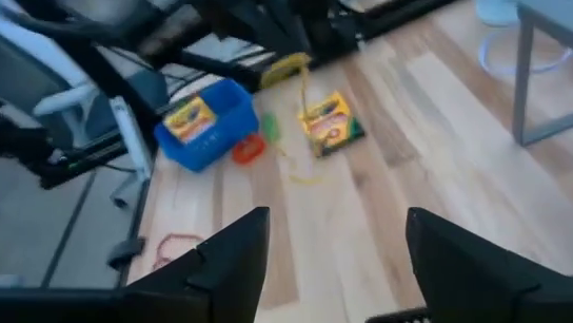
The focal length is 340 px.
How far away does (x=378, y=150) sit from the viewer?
1.371ft

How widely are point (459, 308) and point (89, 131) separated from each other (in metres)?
1.794

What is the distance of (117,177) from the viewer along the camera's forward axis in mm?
2401

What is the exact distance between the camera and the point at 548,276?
0.060 m

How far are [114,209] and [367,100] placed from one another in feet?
6.814

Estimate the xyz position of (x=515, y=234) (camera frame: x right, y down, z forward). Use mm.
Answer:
(200, 64, 285)

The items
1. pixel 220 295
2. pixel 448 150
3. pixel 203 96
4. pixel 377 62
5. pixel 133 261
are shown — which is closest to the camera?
pixel 220 295

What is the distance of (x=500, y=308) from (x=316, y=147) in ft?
1.309

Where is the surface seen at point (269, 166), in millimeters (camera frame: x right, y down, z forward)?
(-24, 7, 487)

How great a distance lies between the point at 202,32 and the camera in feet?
0.855

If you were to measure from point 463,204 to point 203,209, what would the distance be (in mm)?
332

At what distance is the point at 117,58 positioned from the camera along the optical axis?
0.582 m

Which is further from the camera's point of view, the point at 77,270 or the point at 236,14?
the point at 77,270

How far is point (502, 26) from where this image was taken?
1.530 feet

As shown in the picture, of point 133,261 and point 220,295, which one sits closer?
point 220,295

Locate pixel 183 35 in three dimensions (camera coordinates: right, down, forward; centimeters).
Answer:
(-7.6, -9.3, 25.8)

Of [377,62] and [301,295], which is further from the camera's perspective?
[377,62]

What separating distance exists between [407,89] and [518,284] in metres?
0.447

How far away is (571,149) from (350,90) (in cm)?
29.1

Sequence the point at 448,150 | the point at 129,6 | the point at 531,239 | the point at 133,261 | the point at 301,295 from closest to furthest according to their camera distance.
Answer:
1. the point at 129,6
2. the point at 531,239
3. the point at 301,295
4. the point at 448,150
5. the point at 133,261

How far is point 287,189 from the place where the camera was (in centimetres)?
44.1

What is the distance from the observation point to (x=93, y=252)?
1.961 m

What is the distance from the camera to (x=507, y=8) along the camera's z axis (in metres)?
0.472
